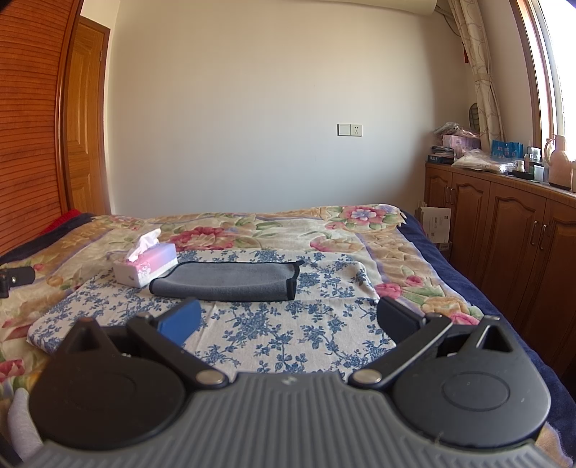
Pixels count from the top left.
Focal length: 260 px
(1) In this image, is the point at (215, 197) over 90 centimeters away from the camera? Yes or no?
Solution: yes
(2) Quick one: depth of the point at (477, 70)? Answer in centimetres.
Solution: ~110.1 centimeters
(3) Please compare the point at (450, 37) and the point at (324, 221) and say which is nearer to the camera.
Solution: the point at (324, 221)
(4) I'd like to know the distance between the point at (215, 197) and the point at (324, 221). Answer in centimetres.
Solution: ~107.7 centimeters
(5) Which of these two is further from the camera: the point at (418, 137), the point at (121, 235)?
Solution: the point at (418, 137)
